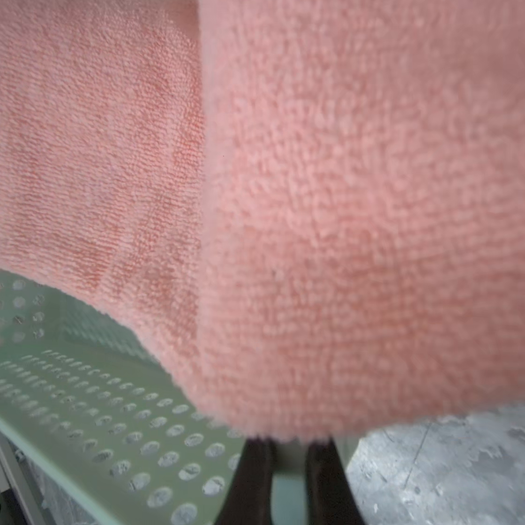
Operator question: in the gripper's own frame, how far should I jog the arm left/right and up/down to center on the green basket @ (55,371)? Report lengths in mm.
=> 160 to the left, 88 down
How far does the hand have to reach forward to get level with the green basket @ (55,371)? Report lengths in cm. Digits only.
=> 9.8
